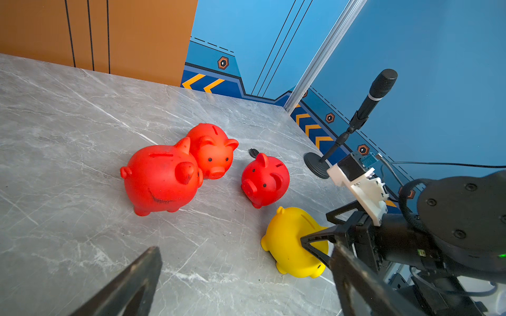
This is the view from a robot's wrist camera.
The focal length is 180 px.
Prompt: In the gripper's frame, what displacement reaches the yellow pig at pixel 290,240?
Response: 2.9 in right / 6.7 in down / 5.8 in forward.

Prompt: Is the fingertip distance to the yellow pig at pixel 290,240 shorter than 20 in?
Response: Yes.

